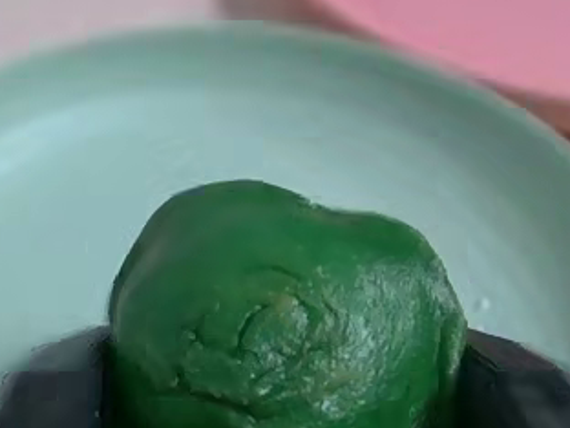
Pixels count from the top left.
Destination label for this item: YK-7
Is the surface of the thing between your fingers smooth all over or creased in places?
Creased in places
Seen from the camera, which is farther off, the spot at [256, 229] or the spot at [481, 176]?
spot at [481, 176]
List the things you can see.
Green lump, pale green dish, pink object, dark gripper fingers
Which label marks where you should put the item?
YK-7
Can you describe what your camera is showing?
A lumpy green, dough-like object sits between dark gripper fingers in front of a pale green plate or dish, with something pink in the background.
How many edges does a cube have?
12 edges
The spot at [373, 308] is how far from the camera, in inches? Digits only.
3.4
